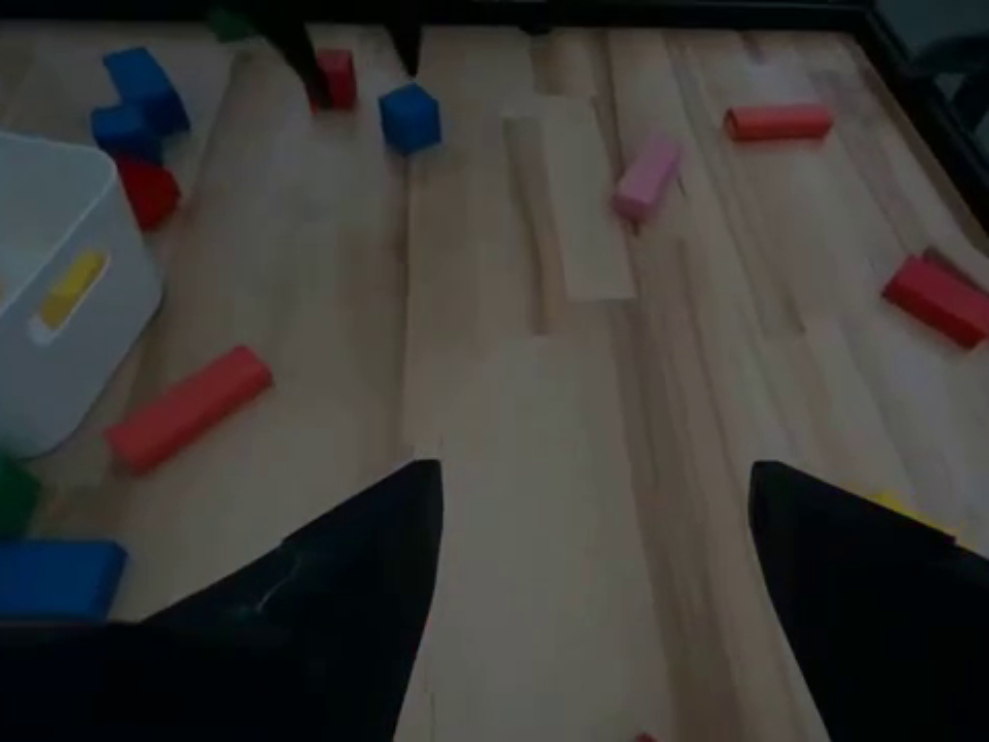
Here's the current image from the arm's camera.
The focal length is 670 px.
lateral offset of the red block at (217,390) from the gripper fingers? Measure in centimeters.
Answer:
left 16.8
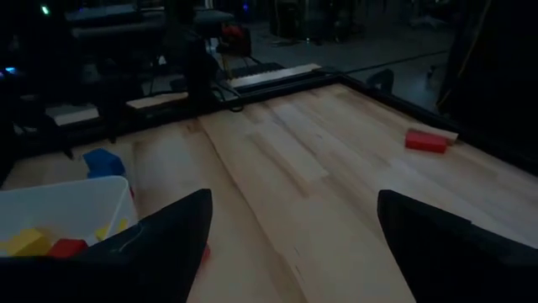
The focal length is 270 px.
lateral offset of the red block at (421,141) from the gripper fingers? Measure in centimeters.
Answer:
right 24.1
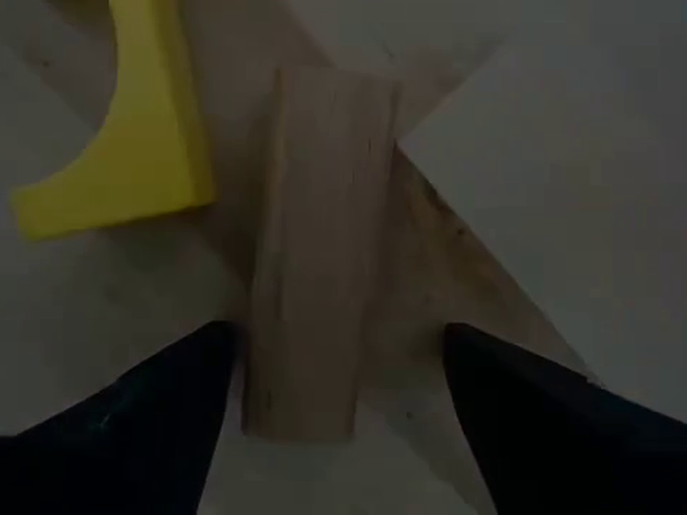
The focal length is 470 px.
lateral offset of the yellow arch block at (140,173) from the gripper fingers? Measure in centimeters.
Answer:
left 3.4
